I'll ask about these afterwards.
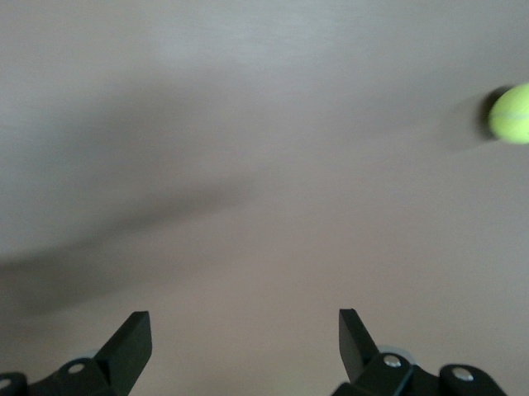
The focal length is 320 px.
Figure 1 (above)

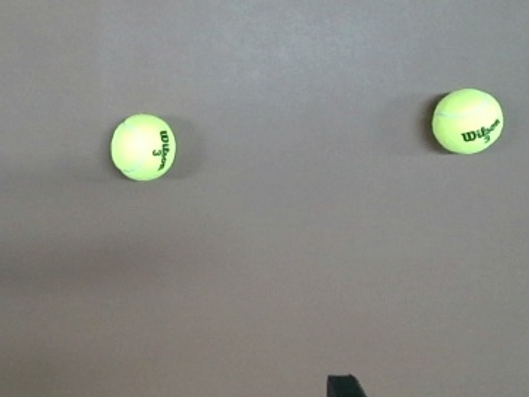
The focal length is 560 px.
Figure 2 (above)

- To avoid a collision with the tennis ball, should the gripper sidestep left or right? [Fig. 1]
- left
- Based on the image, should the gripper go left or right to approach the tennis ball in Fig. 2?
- left
